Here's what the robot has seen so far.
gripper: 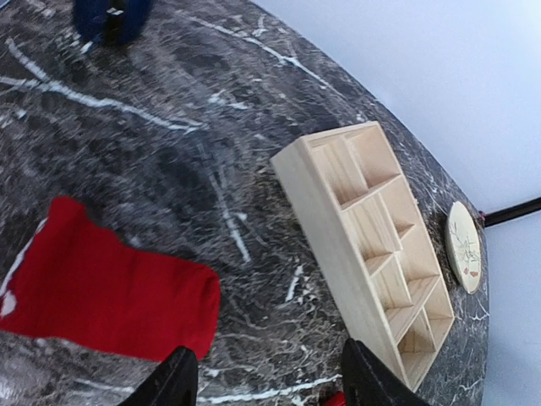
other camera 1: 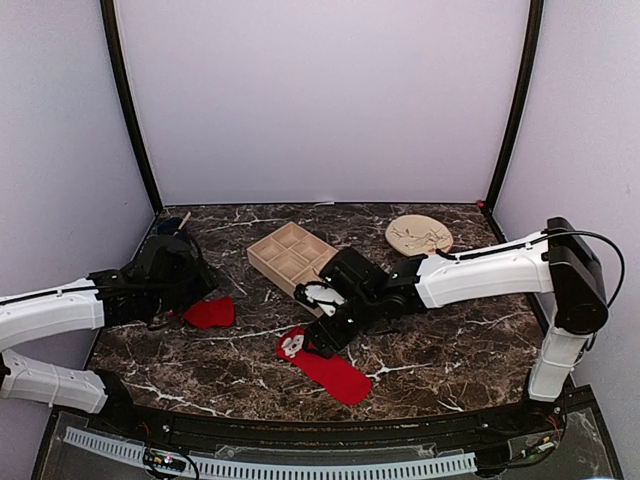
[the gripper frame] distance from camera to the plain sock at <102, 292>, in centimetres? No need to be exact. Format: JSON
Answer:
{"result_cm": 18}
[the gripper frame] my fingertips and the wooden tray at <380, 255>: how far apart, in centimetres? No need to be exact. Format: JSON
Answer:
{"result_cm": 27}
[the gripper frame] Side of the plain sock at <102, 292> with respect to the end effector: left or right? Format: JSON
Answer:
{"result": "left"}
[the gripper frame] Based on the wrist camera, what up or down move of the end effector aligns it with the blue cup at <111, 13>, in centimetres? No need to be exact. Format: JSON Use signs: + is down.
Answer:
{"down_cm": -15}
